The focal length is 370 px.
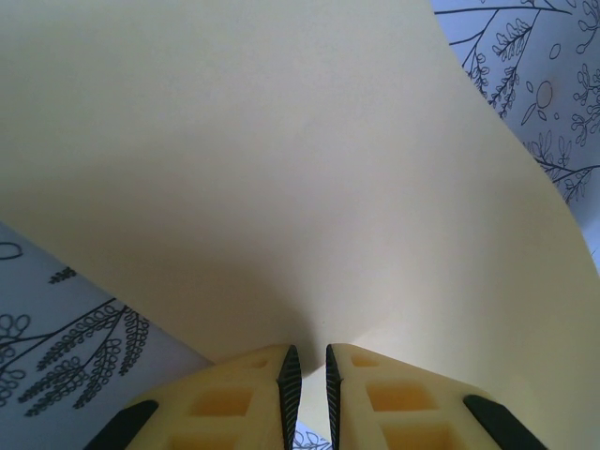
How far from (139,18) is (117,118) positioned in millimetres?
17

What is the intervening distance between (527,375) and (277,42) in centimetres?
15.6

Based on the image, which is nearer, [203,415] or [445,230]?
[203,415]

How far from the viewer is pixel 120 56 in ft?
0.201

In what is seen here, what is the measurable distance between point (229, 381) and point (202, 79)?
0.190 feet

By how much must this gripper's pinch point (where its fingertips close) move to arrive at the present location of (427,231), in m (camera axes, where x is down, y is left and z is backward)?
(-0.033, -0.035, -0.013)

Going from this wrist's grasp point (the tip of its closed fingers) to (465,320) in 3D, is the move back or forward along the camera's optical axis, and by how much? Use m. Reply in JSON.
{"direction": "forward", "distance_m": 0.028}

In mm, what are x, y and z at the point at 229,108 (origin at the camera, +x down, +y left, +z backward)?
(-23, 15, -72)

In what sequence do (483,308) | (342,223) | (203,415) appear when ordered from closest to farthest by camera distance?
1. (203,415)
2. (342,223)
3. (483,308)

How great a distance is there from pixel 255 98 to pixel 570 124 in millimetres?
125

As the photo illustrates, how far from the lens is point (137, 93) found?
2.50 inches

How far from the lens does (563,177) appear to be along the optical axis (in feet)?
0.457

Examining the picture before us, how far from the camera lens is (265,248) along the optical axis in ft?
0.269

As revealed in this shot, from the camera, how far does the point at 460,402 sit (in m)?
0.061

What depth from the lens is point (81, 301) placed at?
0.217 feet

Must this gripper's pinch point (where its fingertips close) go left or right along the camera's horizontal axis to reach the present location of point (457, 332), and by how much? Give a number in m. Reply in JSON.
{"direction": "right", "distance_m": 0.049}

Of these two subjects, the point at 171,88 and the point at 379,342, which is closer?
the point at 171,88

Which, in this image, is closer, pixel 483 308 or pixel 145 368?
pixel 145 368

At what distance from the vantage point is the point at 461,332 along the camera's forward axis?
0.121 meters

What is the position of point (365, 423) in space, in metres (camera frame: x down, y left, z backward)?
(0.031, -0.010, -0.057)

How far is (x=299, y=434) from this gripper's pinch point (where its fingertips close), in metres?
0.024

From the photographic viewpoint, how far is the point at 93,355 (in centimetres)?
6.9

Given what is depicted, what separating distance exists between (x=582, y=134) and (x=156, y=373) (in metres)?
0.166

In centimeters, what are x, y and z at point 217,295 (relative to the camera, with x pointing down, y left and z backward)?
(1.5, 1.8, -7.9)

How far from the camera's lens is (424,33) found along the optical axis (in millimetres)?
91

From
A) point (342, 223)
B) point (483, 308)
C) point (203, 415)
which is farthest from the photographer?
point (483, 308)

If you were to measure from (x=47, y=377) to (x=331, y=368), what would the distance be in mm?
55
